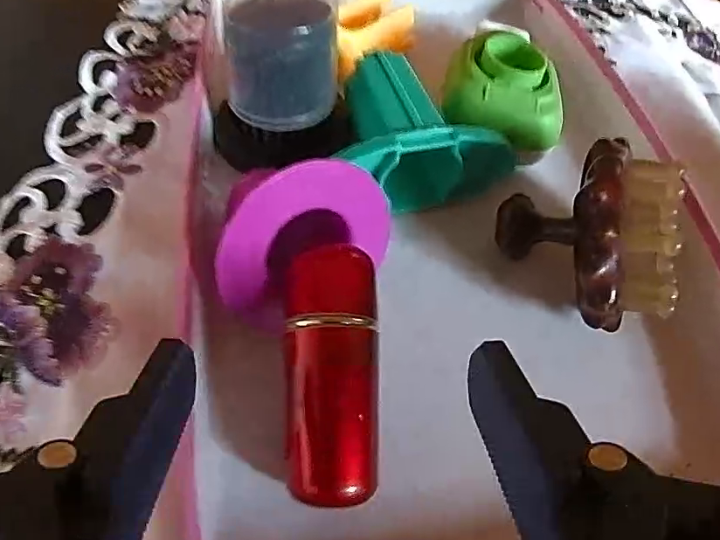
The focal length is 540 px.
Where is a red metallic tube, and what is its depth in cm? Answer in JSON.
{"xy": [328, 373], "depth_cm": 13.7}
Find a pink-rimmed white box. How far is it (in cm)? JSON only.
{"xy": [466, 295], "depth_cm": 18.4}
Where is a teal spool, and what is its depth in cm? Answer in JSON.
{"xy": [409, 139], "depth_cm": 18.0}
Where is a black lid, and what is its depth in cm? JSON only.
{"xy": [274, 146], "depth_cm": 20.6}
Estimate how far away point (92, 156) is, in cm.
22.4
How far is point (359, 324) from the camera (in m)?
0.144
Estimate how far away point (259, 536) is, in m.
0.131
